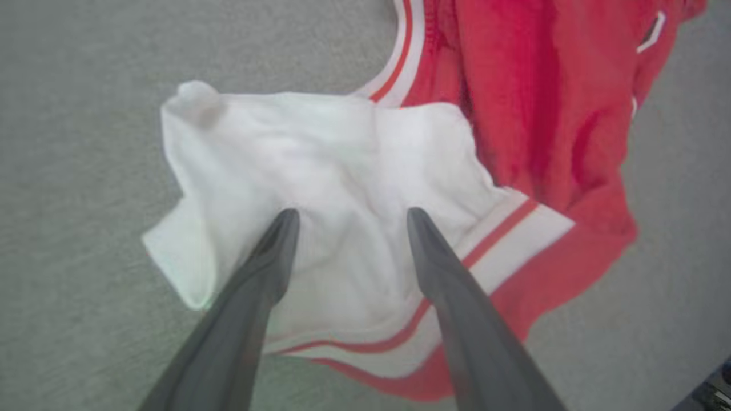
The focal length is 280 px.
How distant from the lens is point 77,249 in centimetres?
11.2

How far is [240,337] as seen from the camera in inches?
2.49

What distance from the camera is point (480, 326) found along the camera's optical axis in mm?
63

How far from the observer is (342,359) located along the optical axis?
0.109 m

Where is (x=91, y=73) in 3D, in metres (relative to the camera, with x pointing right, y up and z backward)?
(-0.135, 0.062, -0.132)

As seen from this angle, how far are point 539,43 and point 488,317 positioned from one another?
0.136 m

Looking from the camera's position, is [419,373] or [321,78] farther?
[321,78]

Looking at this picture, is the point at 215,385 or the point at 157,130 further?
the point at 157,130

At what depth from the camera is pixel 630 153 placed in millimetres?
141

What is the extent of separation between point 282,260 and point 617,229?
154 mm

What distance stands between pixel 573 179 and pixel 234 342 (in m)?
0.153

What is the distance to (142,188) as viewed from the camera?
0.119 meters

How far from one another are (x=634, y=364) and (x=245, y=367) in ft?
0.560

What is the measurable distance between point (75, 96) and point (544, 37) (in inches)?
9.01

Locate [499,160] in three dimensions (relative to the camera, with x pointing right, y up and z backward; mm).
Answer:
(61, 16, -124)

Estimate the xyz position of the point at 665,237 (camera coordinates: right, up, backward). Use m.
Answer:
(0.155, -0.020, -0.135)

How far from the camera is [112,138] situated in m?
0.124

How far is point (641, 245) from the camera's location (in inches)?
5.21

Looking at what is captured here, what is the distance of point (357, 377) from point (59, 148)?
167 millimetres

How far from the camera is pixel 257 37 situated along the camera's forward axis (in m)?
0.141

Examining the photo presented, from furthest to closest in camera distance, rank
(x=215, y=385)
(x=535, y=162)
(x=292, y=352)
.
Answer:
(x=535, y=162), (x=292, y=352), (x=215, y=385)

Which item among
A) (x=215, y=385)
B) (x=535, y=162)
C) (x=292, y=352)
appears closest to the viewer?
(x=215, y=385)

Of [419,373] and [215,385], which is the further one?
[419,373]
